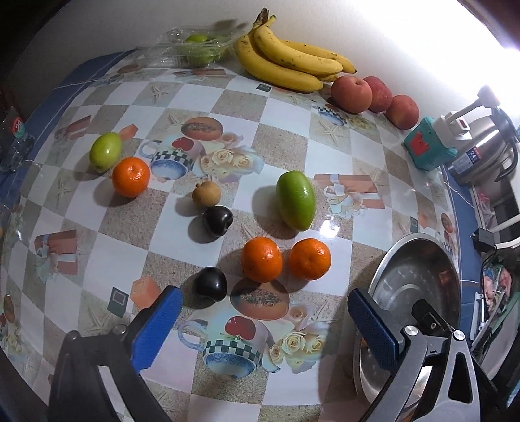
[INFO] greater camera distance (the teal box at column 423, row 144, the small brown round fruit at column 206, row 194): teal box
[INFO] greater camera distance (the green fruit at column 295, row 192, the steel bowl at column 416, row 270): steel bowl
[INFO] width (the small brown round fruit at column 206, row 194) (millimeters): 26
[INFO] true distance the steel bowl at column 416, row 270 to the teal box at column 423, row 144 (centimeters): 23.1
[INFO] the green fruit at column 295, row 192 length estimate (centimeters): 5.7
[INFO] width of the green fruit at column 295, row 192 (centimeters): 3.4
